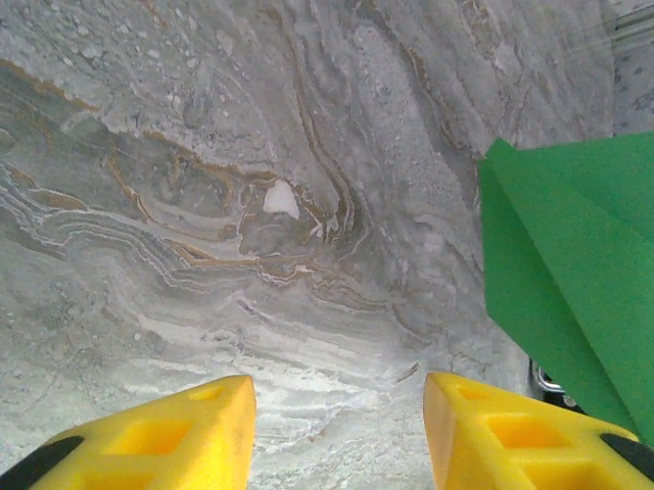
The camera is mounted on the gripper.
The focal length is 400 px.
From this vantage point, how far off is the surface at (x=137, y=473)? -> That's 5.8 centimetres.
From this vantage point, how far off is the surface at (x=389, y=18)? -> That's 25.7 centimetres.
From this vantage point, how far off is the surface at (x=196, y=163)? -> That's 17.2 centimetres.
